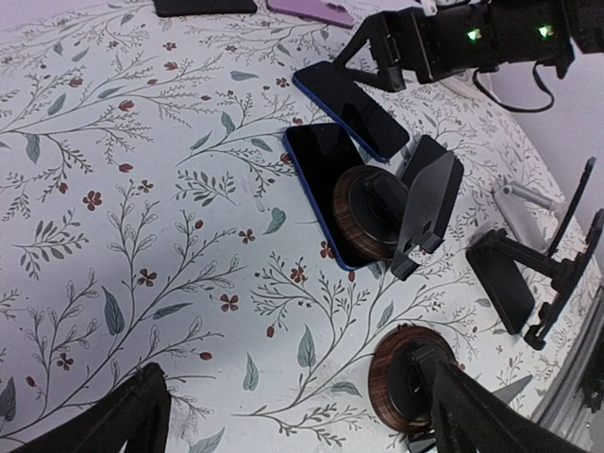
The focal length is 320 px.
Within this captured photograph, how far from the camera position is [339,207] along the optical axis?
26.8 centimetres

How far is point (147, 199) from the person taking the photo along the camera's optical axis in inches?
9.23

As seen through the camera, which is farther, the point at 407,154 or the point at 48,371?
the point at 407,154

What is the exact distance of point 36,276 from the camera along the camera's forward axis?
0.587 ft

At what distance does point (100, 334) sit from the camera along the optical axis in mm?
181

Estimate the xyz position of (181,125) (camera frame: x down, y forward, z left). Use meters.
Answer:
(-0.088, 0.274, 0.108)

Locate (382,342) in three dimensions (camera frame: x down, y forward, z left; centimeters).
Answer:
(9.7, 24.3, -6.8)

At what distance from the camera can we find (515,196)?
15.22 inches

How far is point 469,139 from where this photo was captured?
42.2 centimetres

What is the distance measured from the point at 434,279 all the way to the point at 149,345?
0.828 ft

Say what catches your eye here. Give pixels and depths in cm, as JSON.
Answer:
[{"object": "stand", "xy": [389, 378], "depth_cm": 22.0}]

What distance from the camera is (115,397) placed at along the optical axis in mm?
67

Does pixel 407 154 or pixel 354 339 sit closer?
pixel 354 339

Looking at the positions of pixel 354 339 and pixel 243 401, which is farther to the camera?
pixel 354 339

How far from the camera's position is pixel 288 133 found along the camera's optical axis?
29.5cm

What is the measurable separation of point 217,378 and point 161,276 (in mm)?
82

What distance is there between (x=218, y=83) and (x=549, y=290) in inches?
19.56

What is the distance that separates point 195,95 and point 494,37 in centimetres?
27.4
